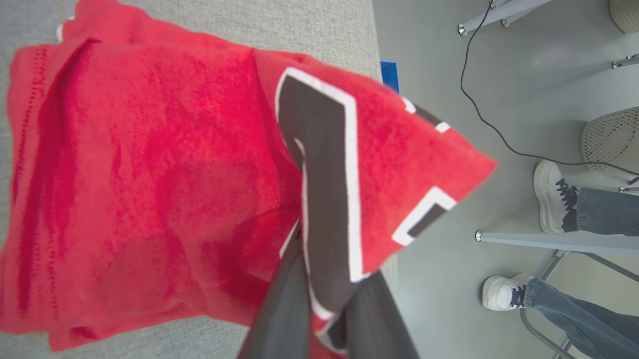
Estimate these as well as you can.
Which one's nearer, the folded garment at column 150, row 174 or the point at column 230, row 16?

the folded garment at column 150, row 174

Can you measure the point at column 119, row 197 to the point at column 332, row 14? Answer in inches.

8.7 inches

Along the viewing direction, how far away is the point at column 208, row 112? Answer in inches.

5.3 inches

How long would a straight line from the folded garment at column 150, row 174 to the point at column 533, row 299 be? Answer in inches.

63.0 inches

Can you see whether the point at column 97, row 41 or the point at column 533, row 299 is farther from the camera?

the point at column 533, row 299

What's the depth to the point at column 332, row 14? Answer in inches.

8.8 inches

